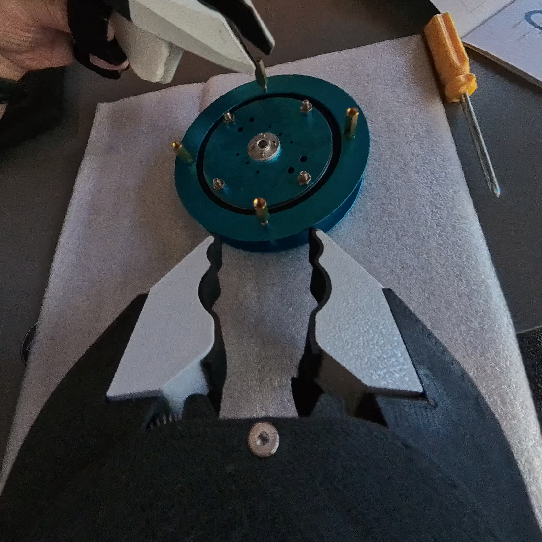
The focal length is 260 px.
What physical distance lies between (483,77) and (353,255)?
15.5 centimetres

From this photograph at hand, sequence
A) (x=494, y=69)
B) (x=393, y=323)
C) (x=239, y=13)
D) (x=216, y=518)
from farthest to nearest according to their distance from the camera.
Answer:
(x=494, y=69)
(x=239, y=13)
(x=393, y=323)
(x=216, y=518)

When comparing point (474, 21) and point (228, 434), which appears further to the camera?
point (474, 21)

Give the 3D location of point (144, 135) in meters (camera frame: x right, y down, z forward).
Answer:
(-0.107, -0.116, 0.213)

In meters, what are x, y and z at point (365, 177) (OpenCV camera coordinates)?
(0.060, -0.060, 0.163)

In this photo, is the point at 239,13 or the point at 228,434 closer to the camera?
the point at 228,434

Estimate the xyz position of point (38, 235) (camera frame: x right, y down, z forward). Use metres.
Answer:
(-0.190, -0.030, 0.210)

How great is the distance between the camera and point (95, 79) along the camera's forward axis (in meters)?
0.254

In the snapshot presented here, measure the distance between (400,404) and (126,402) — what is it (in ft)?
0.207

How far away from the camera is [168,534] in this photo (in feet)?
0.137

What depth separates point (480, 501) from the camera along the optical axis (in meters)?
0.048

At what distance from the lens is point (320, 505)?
0.044 m

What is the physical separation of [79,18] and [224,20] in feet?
0.266

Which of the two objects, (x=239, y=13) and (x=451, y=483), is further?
(x=239, y=13)

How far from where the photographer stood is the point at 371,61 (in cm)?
18.8

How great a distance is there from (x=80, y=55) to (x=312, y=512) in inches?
10.39

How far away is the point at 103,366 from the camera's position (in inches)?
2.72

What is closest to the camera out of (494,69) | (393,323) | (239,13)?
(393,323)

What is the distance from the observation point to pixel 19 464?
5.2cm

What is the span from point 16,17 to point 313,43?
19.8 centimetres

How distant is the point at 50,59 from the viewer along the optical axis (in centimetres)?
17.3

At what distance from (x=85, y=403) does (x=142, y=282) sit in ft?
0.404

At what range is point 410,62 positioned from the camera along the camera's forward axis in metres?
0.181
